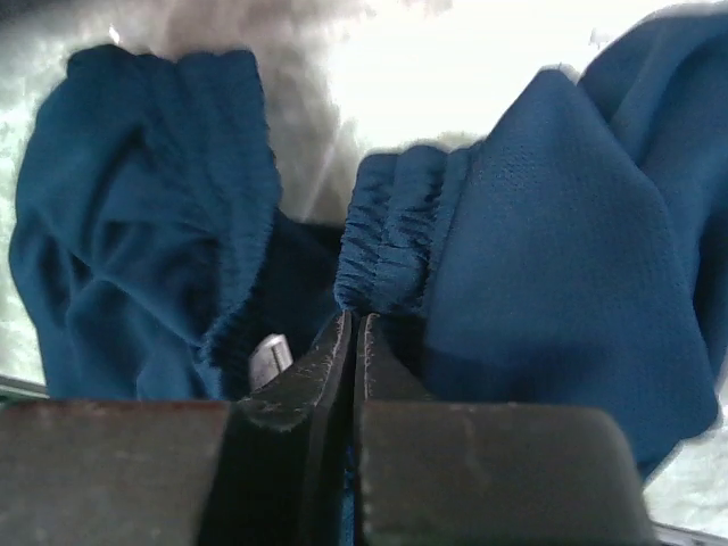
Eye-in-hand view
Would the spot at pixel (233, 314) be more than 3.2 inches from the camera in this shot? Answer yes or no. yes
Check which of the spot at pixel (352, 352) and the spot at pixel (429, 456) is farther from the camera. Looks like the spot at pixel (352, 352).
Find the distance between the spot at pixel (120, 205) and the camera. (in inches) Depth: 7.6 inches.
